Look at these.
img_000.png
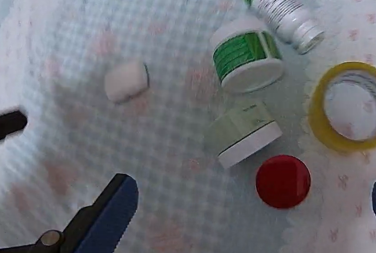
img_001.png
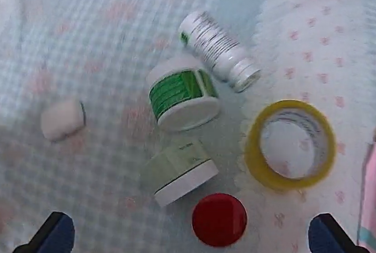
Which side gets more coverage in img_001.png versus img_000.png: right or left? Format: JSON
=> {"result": "right"}
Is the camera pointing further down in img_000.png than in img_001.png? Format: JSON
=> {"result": "yes"}
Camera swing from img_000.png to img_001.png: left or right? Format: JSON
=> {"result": "right"}
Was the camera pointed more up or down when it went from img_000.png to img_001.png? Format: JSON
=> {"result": "up"}
